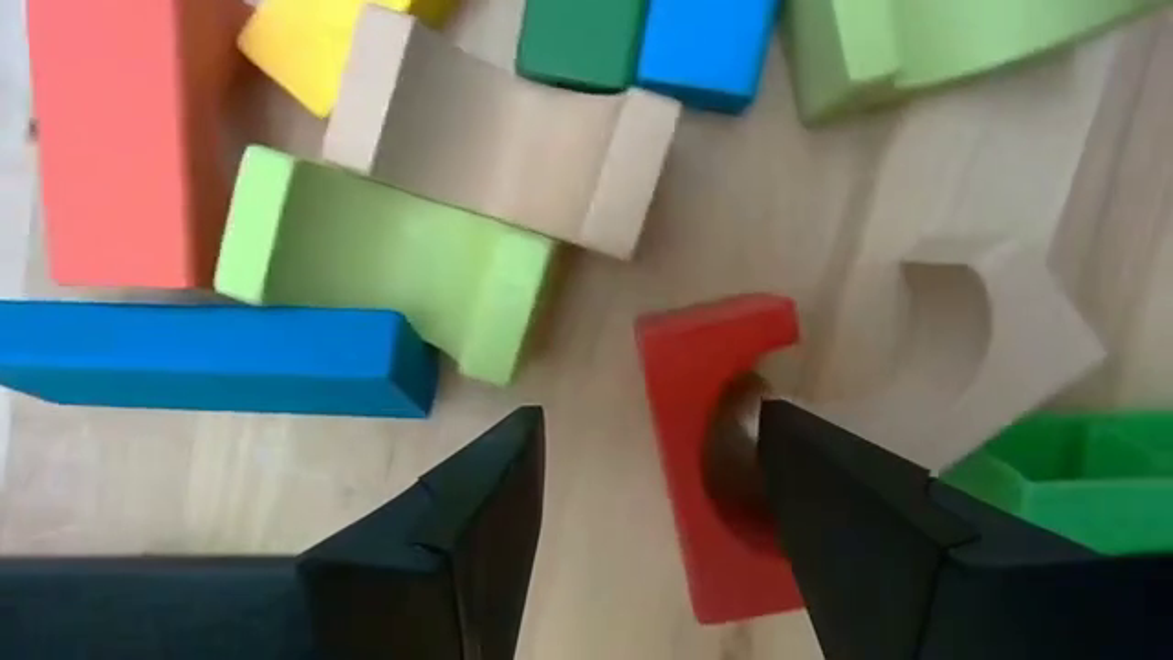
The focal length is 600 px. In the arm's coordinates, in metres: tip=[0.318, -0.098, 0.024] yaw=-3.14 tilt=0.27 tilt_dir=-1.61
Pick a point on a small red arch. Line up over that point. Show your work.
Small red arch: pixel (719, 450)
Spot straight below the gripper: (646, 439)
Error right in the picture ≈ 0.015 m
Error up in the picture ≈ -0.004 m
Picture right, in the arm's axes = (cos(yaw), sin(yaw)) = (cos(-3.14), sin(-3.14)) = (-1.000, -0.002)
Picture up, in the arm's axes = (-sin(yaw), cos(yaw)) = (0.002, -1.000)
Move = error right * picture right + error up * picture up = 0.015 * (-1.000, -0.002) + (-0.004) * (0.002, -1.000) = (-0.015, 0.004) m
New position = tip + move = (0.318, -0.098) + (-0.015, 0.004) = (0.303, -0.094) m
Length of the move = sqrt((-0.015)^2 + 0.004^2) = 0.016 m
Lined up already (within 0.02 m)? 0.016 < 0.02, so yes
